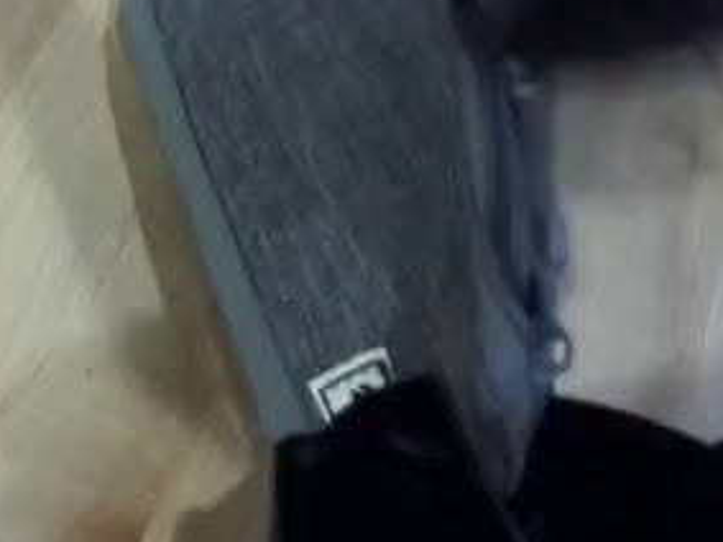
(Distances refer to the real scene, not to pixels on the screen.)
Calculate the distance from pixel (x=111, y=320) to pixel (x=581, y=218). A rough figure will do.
16 centimeters

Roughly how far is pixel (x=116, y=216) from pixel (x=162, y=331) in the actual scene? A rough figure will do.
4 centimeters

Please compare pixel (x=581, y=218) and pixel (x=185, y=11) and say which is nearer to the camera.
Pixel (x=185, y=11)

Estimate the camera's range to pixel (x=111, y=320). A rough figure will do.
25 centimeters

